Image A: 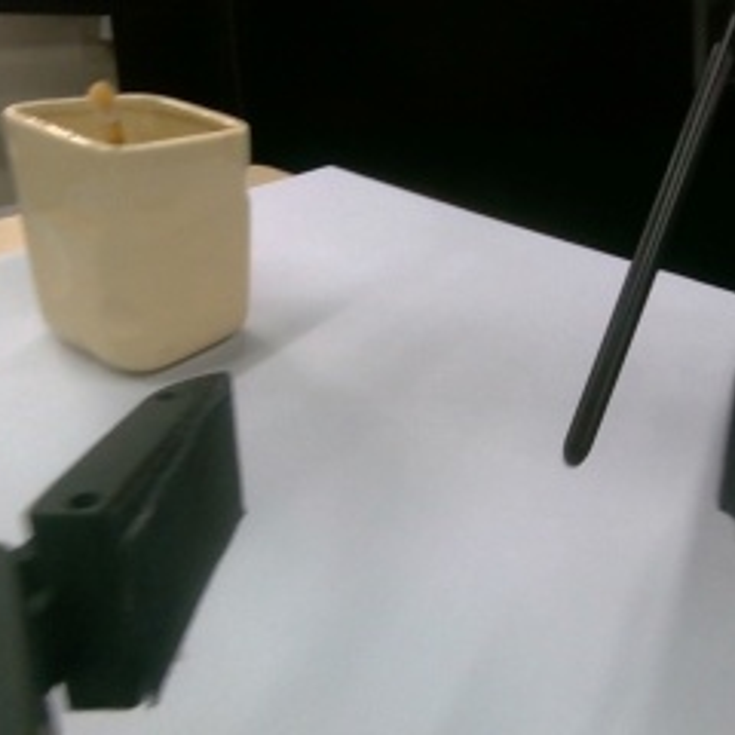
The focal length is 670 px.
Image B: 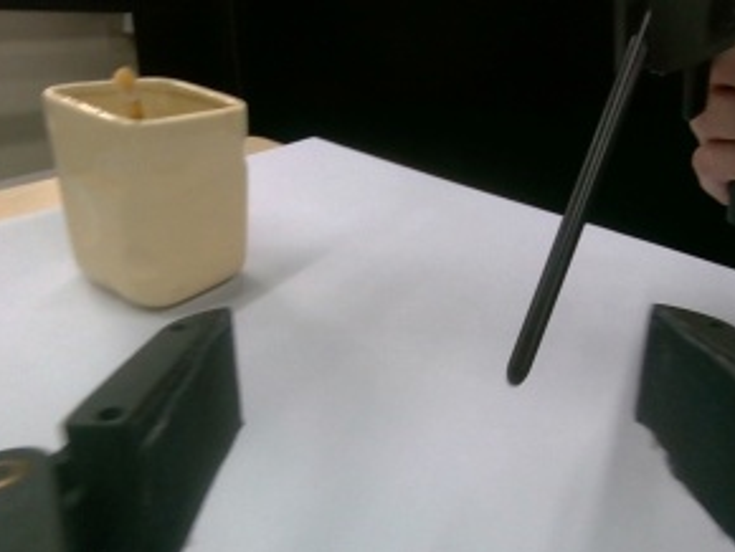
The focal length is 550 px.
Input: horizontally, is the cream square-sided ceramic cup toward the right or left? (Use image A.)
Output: left
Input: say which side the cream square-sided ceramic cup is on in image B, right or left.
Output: left
